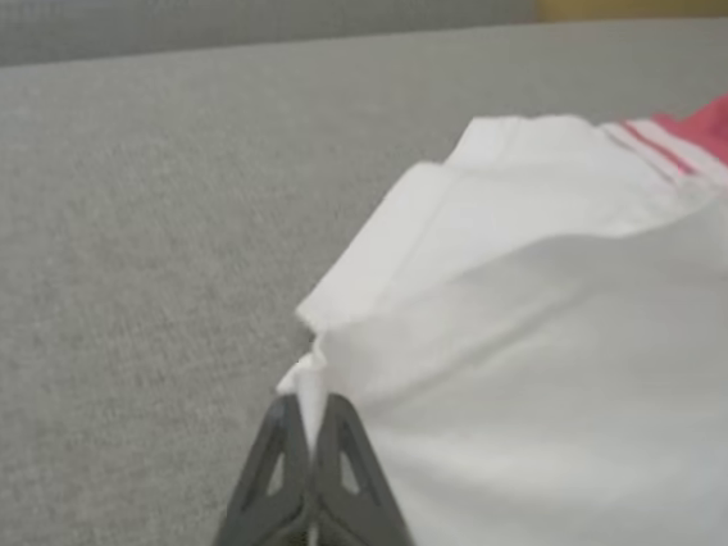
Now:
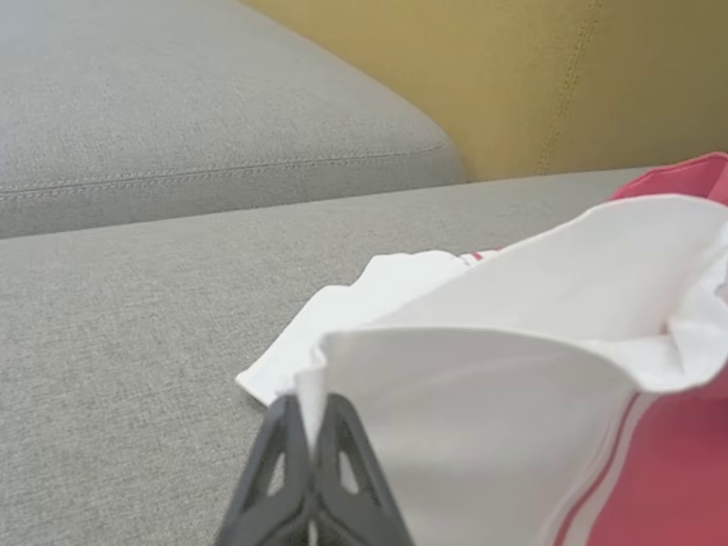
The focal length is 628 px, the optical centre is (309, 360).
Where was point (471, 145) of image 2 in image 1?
out of view
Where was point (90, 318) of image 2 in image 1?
[73, 197]
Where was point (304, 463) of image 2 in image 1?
on the gripper
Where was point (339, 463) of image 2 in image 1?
on the gripper
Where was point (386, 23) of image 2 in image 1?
out of view
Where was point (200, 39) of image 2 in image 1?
out of view
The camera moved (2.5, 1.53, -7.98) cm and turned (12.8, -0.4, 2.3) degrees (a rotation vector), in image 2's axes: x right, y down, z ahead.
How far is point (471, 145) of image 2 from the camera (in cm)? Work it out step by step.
Match in image 1: out of view, so can't triangulate
Estimated depth ≈ 70.0 cm
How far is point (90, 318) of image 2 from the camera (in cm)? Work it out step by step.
Match in image 1: (73, 197)
Lens distortion: small
Corrected for the turn = (73, 197) rotated by (-12.8, 0.4, -2.3) degrees = (82, 350)
Parallax in y = 350 - 318 = 32 px
Pixels from centre = 350 - 360 = -10 px
Depth = (focal length * move down - pixels from centre * move ahead) / parallax = (628 * 1.53 - (-10) * (-7.98)) / 32 = (960.84 - 79.8) / 32 = 881.04 / 32 = 27.5 cm
